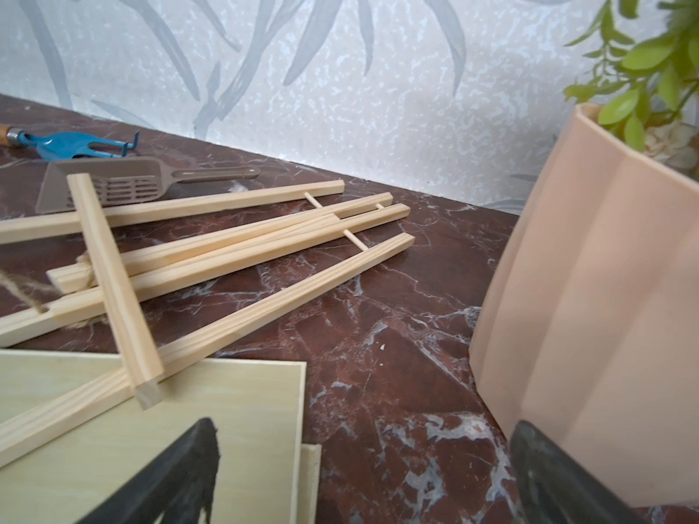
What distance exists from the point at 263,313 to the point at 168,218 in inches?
6.90

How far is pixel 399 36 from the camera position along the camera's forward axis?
0.38 metres

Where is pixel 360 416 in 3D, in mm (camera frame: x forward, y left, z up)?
(207, -8, -102)

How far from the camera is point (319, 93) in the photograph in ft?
1.40

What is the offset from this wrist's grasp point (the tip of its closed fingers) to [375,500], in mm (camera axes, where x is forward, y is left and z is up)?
(79, -11, -81)

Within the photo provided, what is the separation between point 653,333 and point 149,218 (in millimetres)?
368

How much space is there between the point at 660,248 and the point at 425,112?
0.38m

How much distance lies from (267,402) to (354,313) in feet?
0.35

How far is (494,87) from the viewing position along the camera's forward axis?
0.40 meters

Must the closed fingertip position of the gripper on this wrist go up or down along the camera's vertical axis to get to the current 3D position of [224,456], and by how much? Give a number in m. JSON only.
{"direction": "down", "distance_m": 0.050}

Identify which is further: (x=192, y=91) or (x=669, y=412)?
(x=192, y=91)

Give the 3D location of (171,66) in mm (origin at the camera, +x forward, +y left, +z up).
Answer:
(429, 252, 258)

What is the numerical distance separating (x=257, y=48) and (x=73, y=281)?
345mm

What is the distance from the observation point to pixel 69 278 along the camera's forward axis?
21.9 centimetres

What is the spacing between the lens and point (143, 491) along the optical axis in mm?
67

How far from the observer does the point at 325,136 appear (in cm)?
46.0

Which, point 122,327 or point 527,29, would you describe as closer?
point 122,327

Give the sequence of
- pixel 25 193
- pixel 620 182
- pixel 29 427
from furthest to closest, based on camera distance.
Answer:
1. pixel 25 193
2. pixel 29 427
3. pixel 620 182

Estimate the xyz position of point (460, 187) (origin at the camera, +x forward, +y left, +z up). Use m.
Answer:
(0.482, -0.185, 0.116)

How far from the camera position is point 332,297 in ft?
0.92

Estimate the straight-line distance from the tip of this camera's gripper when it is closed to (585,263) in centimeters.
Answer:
11.8

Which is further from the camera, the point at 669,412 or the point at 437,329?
the point at 437,329

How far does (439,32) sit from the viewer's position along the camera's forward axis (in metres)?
0.37

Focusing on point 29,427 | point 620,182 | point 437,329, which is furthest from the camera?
point 437,329

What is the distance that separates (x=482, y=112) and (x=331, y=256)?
302 millimetres

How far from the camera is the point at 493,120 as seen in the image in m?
0.42

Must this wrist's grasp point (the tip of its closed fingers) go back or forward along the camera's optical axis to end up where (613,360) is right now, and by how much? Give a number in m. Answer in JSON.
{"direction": "forward", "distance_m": 0.030}
